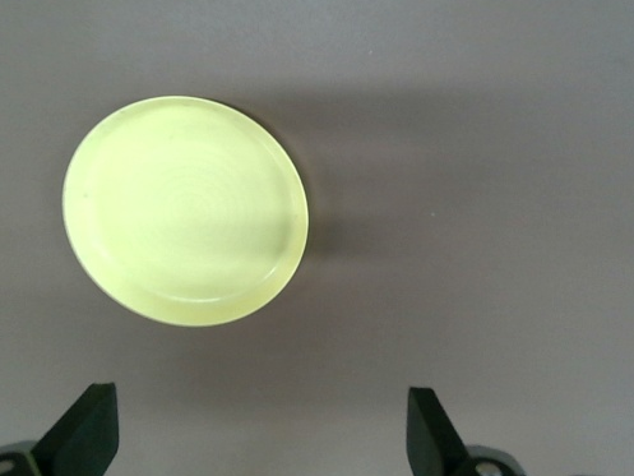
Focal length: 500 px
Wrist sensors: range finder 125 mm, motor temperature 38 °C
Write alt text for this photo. A pale yellow-green plate on a plain grey surface, with two dark gripper fingers at the bottom edge.
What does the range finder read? 125 mm
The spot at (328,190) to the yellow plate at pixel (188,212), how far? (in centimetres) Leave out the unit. 11.2
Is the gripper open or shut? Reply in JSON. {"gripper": "open"}
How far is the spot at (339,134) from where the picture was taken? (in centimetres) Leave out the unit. 37.0
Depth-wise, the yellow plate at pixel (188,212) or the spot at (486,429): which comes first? yellow plate at pixel (188,212)
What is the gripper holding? Nothing
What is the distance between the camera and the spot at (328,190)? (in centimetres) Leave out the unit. 38.6
